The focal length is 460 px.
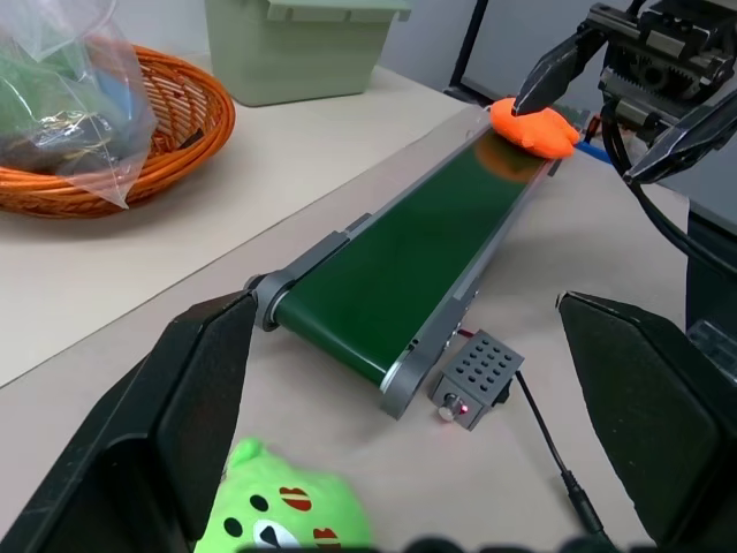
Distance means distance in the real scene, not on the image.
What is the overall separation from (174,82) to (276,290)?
0.35m

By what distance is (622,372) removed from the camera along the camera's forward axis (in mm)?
79

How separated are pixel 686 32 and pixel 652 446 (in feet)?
0.77

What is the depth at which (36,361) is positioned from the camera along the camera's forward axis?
281 millimetres

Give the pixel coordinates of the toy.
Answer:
[532,126]

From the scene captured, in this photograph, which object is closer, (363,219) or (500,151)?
(363,219)

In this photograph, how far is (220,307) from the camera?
8.4 cm

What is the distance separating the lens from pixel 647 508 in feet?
0.24

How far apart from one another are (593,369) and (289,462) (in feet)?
0.71

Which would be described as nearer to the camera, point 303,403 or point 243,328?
point 243,328

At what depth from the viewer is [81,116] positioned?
32.3cm

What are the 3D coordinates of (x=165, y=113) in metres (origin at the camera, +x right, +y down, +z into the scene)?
(-0.220, -0.179, 0.487)

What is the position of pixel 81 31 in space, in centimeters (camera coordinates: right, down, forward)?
(-21.3, -18.4, 33.2)

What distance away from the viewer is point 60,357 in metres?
0.29

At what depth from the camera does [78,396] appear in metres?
0.27

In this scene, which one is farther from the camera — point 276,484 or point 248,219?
point 248,219

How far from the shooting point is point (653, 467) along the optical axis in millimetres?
71

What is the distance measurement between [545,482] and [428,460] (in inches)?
3.07
